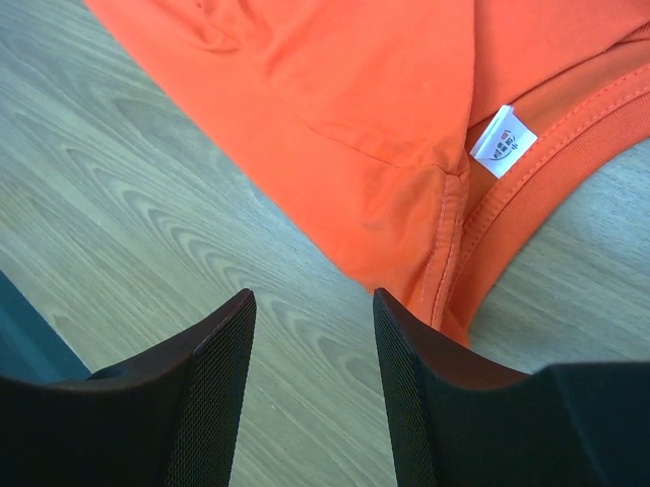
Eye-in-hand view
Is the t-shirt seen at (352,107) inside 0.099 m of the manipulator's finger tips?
no
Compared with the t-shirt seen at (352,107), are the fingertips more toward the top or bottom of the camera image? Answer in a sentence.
The fingertips are closer to the bottom edge than the t-shirt seen at (352,107).
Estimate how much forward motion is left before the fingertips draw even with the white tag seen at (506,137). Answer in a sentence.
Along where the gripper points, the separation between its tips and the white tag seen at (506,137) is 8.3 cm.
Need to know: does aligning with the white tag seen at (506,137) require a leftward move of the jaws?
no
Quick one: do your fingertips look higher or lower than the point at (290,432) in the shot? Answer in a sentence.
In the shot, the fingertips appear higher than the point at (290,432).
